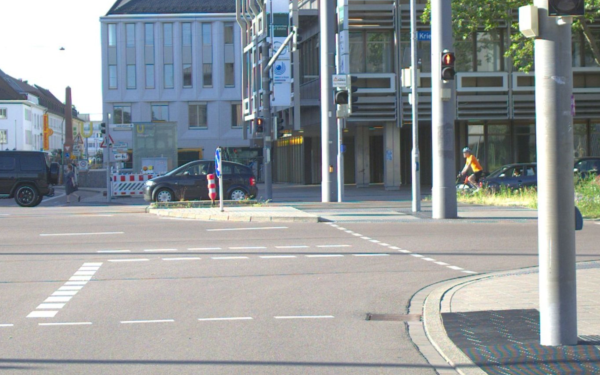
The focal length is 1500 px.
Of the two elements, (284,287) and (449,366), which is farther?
(284,287)

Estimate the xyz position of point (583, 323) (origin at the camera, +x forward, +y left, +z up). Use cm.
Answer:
(1297, -242, -116)

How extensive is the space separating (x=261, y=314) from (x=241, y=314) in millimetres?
200

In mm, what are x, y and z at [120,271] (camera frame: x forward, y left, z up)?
(18882, 2267, -1053)

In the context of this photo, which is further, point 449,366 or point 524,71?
point 524,71

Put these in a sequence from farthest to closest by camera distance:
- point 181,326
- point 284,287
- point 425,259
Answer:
point 425,259, point 284,287, point 181,326

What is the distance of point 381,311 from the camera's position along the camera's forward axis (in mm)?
14164

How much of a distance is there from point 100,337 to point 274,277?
6.00 metres

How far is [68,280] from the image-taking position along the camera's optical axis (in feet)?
58.3

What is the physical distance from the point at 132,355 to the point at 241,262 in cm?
905

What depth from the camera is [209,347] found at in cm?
1157

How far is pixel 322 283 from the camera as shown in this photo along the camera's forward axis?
55.8 ft

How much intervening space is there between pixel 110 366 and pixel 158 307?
12.9 feet

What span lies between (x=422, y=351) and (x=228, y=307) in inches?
133

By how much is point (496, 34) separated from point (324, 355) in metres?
60.6

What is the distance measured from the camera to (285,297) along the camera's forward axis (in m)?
15.3

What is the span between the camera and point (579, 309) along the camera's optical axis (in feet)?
45.6

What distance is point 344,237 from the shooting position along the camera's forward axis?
24.8 meters

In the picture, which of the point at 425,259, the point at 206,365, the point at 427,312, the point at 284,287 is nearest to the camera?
the point at 206,365

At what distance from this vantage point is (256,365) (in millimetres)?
10639

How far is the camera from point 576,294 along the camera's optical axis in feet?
49.8

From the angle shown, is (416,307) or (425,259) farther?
(425,259)

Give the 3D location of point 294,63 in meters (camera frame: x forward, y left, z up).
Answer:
(66.89, 0.23, 5.49)
